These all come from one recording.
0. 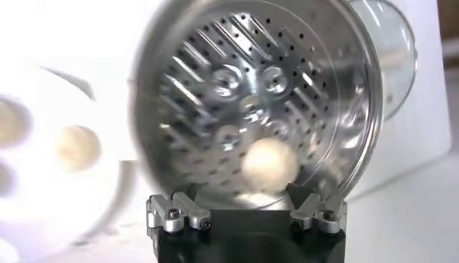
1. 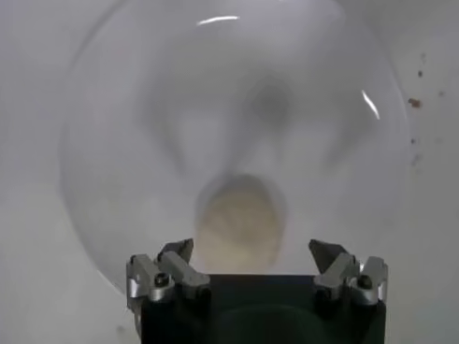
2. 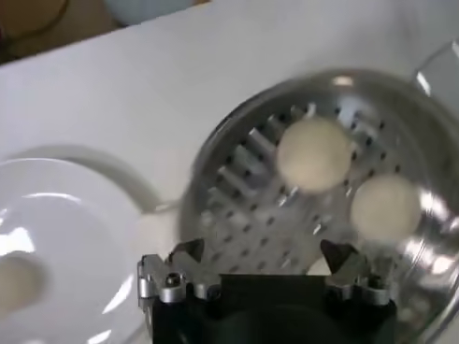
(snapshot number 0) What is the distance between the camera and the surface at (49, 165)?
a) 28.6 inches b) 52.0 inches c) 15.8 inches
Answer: c)
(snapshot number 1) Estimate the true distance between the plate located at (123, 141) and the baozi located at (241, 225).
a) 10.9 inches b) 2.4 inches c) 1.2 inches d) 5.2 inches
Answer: d)
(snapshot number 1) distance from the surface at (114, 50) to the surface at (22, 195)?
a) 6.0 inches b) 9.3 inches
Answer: a)
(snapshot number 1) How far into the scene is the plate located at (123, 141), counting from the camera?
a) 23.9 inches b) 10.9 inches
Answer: b)
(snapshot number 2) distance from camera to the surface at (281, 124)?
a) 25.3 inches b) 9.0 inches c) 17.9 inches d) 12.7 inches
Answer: d)
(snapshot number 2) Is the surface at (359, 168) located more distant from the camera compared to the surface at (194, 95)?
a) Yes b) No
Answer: b)
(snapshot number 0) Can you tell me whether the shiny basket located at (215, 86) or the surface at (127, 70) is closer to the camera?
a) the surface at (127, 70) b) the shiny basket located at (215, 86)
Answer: b)
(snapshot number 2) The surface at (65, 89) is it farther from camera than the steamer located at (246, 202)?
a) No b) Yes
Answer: b)
